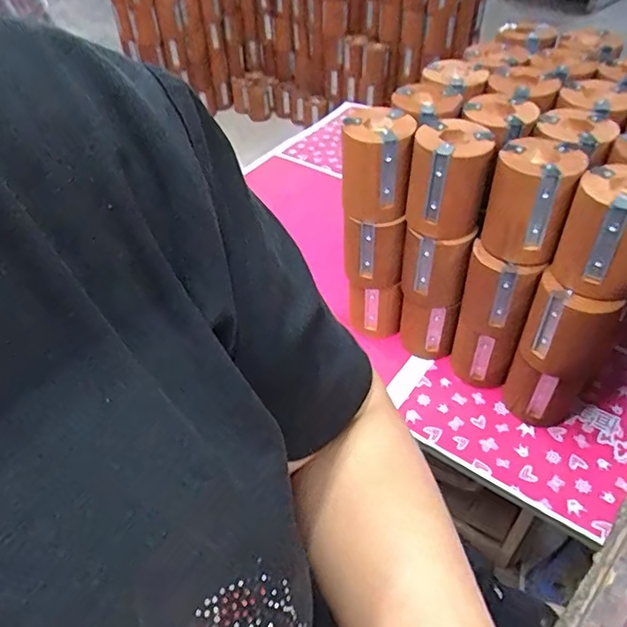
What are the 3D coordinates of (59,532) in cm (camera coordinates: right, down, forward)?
(-6.0, 5.2, 12.6)

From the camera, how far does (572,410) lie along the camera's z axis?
67.4 centimetres

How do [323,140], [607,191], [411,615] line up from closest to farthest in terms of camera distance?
[411,615] < [607,191] < [323,140]

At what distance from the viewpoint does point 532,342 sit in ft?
1.877

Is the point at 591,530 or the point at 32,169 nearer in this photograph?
the point at 32,169

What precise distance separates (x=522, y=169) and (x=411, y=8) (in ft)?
4.124

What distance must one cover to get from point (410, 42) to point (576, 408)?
127.2 centimetres

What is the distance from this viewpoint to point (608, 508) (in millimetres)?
575

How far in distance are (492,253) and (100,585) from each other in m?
0.532

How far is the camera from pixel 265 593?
163 mm

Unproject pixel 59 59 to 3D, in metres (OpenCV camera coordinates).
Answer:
(-0.073, -0.073, 0.153)

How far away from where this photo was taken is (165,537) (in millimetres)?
143

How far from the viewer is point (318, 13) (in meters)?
1.694

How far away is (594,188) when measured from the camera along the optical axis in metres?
0.475

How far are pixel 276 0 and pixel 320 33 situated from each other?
0.216 meters

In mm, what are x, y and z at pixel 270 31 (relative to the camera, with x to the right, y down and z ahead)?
(-147, -968, 1831)

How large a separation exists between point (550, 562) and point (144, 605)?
32.11 inches

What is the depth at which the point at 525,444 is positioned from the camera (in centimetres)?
64.0

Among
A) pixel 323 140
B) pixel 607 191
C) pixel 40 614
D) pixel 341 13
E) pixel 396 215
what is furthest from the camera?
pixel 341 13

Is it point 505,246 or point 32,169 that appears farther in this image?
point 505,246

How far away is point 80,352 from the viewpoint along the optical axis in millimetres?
135

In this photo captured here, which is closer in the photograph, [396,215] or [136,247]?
[136,247]
